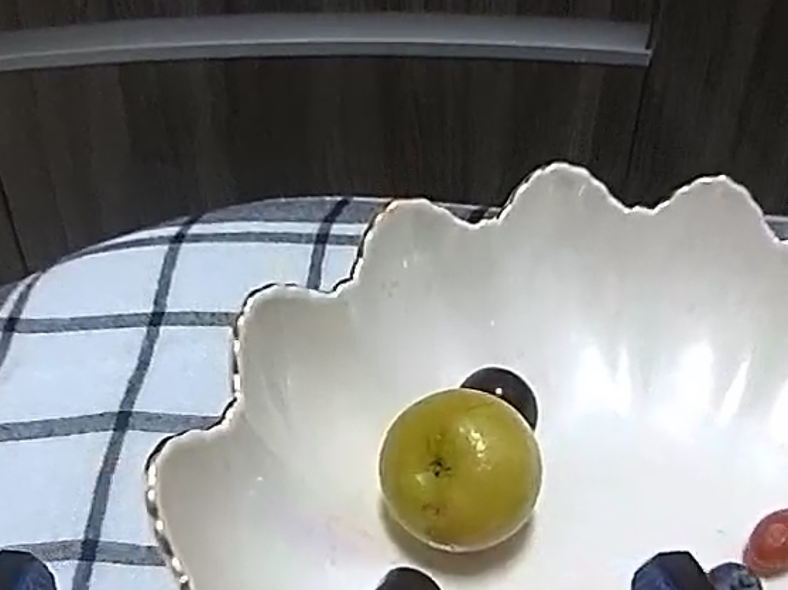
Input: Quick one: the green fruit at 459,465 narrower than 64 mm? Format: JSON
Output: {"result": true}
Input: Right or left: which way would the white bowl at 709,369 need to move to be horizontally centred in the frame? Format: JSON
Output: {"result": "left"}
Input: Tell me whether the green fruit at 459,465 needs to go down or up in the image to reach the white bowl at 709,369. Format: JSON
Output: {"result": "up"}
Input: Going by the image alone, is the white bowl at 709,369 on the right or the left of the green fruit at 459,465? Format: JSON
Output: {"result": "right"}
